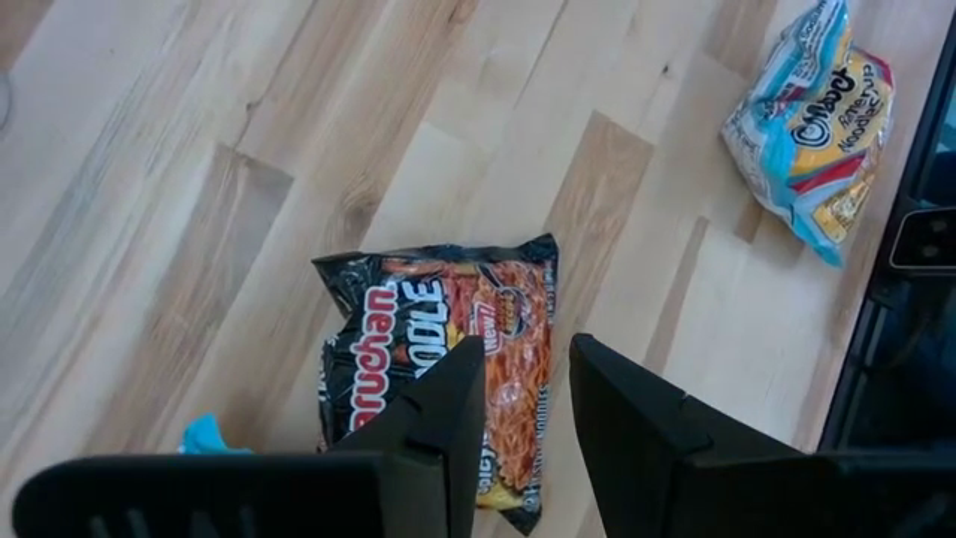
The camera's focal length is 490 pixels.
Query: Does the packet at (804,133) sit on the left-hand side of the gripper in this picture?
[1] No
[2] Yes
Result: [1]
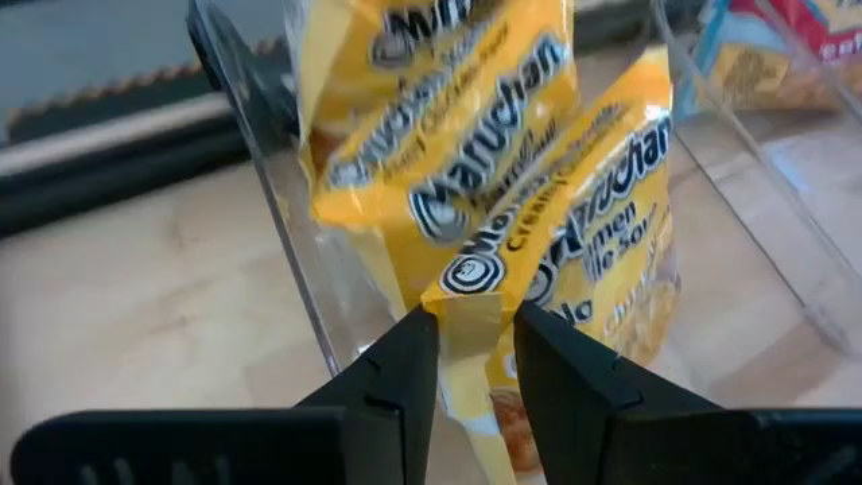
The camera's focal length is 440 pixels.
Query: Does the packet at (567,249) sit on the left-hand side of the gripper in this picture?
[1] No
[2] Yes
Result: [1]
